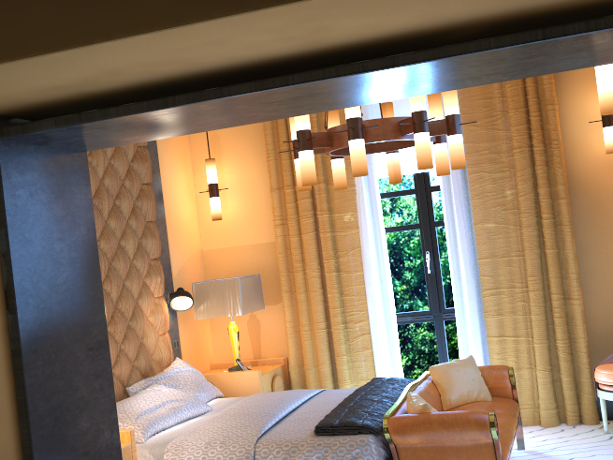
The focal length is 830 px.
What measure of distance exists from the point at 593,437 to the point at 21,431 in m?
4.26

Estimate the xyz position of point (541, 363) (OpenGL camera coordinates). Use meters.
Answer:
(1.81, -1.02, -6.33)

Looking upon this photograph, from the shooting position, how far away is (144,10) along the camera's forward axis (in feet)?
7.28

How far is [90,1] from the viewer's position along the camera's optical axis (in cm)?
227

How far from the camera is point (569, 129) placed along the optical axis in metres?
6.46

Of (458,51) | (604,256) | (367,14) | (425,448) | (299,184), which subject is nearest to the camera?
(367,14)

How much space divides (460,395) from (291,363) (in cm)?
181

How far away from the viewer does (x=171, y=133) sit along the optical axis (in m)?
3.35

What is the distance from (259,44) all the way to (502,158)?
4.36m

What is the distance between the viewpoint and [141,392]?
5.73 m

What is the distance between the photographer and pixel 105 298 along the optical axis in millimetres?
5694

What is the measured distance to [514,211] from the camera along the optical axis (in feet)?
21.2

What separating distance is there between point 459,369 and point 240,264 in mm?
2398

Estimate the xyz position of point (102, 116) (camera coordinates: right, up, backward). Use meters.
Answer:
(-0.70, 0.39, -2.89)

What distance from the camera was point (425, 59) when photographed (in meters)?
2.54

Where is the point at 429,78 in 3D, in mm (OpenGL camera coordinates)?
(416, 514, -2806)

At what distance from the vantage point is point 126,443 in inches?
183

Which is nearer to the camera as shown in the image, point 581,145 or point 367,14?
point 367,14

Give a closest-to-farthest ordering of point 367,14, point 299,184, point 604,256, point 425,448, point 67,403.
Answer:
point 367,14 → point 67,403 → point 425,448 → point 299,184 → point 604,256

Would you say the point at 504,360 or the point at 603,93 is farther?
the point at 504,360

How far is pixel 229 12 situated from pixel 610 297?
5.07 meters

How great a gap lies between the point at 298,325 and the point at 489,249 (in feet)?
5.67

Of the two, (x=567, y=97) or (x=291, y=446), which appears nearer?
(x=291, y=446)
